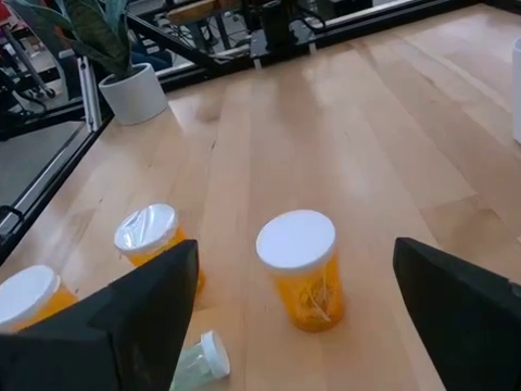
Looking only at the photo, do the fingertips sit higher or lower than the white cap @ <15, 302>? Higher.
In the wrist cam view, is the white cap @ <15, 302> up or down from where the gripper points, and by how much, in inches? 3.3 inches down.
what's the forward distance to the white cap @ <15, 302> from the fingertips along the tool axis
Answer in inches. 3.1 inches.
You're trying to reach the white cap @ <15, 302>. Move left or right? left
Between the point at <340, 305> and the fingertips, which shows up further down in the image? The point at <340, 305>.
